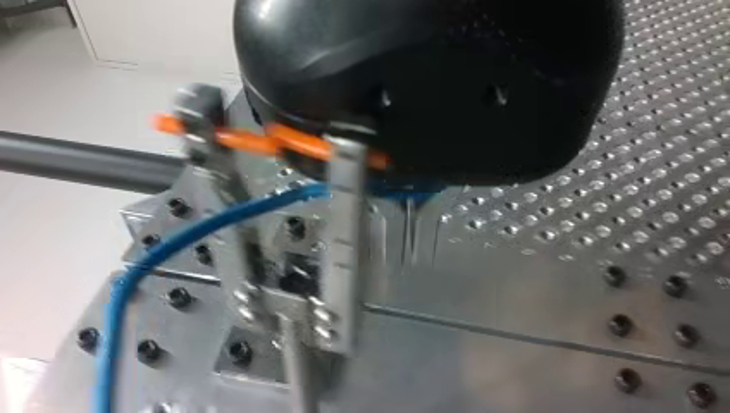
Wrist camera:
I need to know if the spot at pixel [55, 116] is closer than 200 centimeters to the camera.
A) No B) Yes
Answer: B
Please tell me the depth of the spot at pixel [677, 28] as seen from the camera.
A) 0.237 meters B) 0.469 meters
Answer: B
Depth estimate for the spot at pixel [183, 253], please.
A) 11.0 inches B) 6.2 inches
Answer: A
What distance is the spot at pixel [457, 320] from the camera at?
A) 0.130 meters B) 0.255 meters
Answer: B
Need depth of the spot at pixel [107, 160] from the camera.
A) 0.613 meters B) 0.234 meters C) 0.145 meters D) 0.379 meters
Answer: D
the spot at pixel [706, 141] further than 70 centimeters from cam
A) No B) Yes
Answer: A
